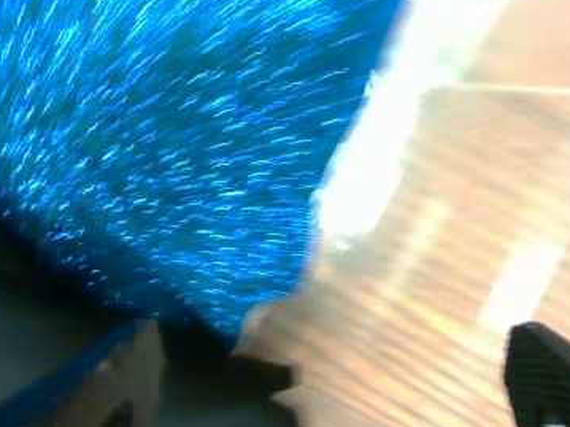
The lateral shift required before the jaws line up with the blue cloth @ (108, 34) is 3 inches left.
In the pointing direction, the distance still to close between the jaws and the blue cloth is 5 inches.
